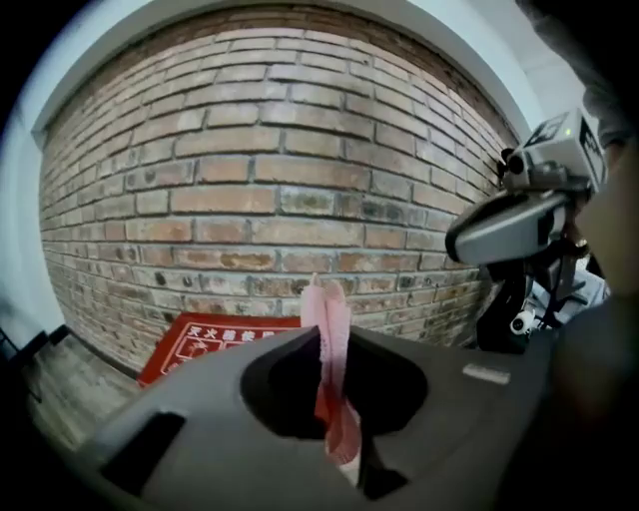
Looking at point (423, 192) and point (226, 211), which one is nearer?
point (226, 211)

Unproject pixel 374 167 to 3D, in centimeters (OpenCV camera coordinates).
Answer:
(11.5, -19.2, 29.7)

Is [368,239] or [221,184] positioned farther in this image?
[368,239]

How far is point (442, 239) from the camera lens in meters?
0.383

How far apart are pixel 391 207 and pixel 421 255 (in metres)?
0.171

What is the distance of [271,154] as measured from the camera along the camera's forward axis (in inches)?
10.00

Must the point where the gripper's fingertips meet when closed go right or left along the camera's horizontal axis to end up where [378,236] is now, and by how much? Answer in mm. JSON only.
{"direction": "right", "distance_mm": 124}

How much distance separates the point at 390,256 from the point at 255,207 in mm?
331

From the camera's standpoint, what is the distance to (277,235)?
0.974 ft

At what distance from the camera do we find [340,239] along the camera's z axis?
0.324 metres

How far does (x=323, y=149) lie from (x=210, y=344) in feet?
1.448

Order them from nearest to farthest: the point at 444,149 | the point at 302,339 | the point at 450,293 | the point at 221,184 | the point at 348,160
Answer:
the point at 302,339
the point at 221,184
the point at 348,160
the point at 444,149
the point at 450,293

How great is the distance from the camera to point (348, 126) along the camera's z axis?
26.3cm

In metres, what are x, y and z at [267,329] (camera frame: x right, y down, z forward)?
(-0.115, 0.157, 0.282)

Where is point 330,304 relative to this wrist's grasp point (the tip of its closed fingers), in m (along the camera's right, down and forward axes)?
(-0.003, -0.021, -0.018)

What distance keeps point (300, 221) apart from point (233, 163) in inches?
7.06

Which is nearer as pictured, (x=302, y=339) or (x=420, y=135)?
(x=302, y=339)

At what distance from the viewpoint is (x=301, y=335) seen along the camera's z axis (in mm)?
84

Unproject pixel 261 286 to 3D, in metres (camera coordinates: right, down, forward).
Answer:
(-0.137, 0.074, 0.318)

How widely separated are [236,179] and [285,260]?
7.64 inches

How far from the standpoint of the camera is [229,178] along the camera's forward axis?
250 mm

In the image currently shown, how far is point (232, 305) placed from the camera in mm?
316

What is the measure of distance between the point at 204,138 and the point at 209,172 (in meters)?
0.079

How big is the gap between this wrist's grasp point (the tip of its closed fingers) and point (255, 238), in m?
0.246

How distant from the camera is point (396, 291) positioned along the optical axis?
1.296 feet

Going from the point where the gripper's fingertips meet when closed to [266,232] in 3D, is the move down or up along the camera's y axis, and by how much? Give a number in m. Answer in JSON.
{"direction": "up", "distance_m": 0.097}

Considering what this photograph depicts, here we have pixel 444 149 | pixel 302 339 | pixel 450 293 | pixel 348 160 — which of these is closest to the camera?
pixel 302 339
